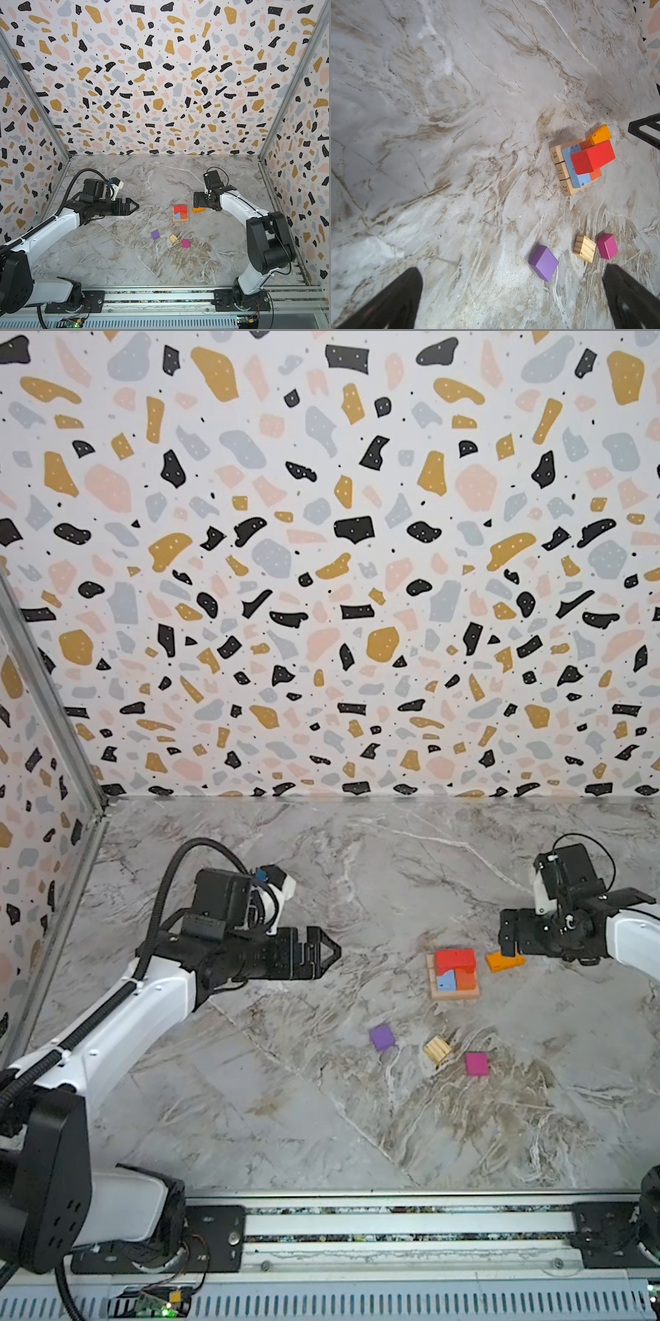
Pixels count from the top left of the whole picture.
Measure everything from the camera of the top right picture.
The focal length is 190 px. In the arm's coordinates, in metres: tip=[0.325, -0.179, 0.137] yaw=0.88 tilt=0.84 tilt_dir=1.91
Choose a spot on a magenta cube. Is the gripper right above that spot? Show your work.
Magenta cube: at (607, 245)
Going straight down, the gripper lands at: (453, 247)
Gap right in the image: about 0.249 m
Gap up in the image: about -0.014 m
Image right, in the arm's axes = (cos(yaw), sin(yaw)) = (cos(0.88), sin(0.88)) = (0.637, 0.771)
Image up, in the arm's axes = (-sin(yaw), cos(yaw)) = (-0.771, 0.637)
Move = gap right * image right + gap up * image up = 0.249 * (0.637, 0.771) + (-0.014) * (-0.771, 0.637) = (0.169, 0.183) m
New position = tip + move = (0.325, -0.179) + (0.169, 0.183) = (0.494, 0.004) m
Distance to move = sqrt(0.169^2 + 0.183^2) = 0.249 m
Lined up (within 0.02 m)? 0.249 >= 0.02, so no
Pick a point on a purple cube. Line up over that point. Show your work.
Purple cube: at (544, 262)
Going straight down, the gripper lands at: (453, 247)
Gap right in the image: about 0.113 m
Gap up in the image: about -0.024 m
Image right, in the arm's axes = (cos(yaw), sin(yaw)) = (cos(0.88), sin(0.88)) = (0.637, 0.771)
Image up, in the arm's axes = (-sin(yaw), cos(yaw)) = (-0.771, 0.637)
Move = gap right * image right + gap up * image up = 0.113 * (0.637, 0.771) + (-0.024) * (-0.771, 0.637) = (0.090, 0.072) m
New position = tip + move = (0.325, -0.179) + (0.090, 0.072) = (0.415, -0.107) m
Distance to move = sqrt(0.090^2 + 0.072^2) = 0.115 m
Lined up to begin with (within 0.02 m)? 0.115 >= 0.02, so no
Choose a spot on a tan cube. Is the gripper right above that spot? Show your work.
Tan cube: at (585, 247)
Going straight down, the gripper lands at: (453, 247)
Gap right in the image: about 0.195 m
Gap up in the image: about -0.014 m
Image right, in the arm's axes = (cos(yaw), sin(yaw)) = (cos(0.88), sin(0.88)) = (0.637, 0.771)
Image up, in the arm's axes = (-sin(yaw), cos(yaw)) = (-0.771, 0.637)
Move = gap right * image right + gap up * image up = 0.195 * (0.637, 0.771) + (-0.014) * (-0.771, 0.637) = (0.135, 0.141) m
New position = tip + move = (0.325, -0.179) + (0.135, 0.141) = (0.460, -0.038) m
Distance to move = sqrt(0.135^2 + 0.141^2) = 0.195 m
Lined up (within 0.02 m)? 0.195 >= 0.02, so no
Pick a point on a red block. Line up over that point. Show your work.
Red block: at (593, 157)
Going straight down, the gripper lands at: (453, 247)
Gap right in the image: about 0.168 m
Gap up in the image: about 0.105 m
Image right, in the arm's axes = (cos(yaw), sin(yaw)) = (cos(0.88), sin(0.88)) = (0.637, 0.771)
Image up, in the arm's axes = (-sin(yaw), cos(yaw)) = (-0.771, 0.637)
Move = gap right * image right + gap up * image up = 0.168 * (0.637, 0.771) + 0.105 * (-0.771, 0.637) = (0.026, 0.196) m
New position = tip + move = (0.325, -0.179) + (0.026, 0.196) = (0.351, 0.017) m
Distance to move = sqrt(0.026^2 + 0.196^2) = 0.198 m
Lined up to begin with (within 0.02 m)? 0.198 >= 0.02, so no
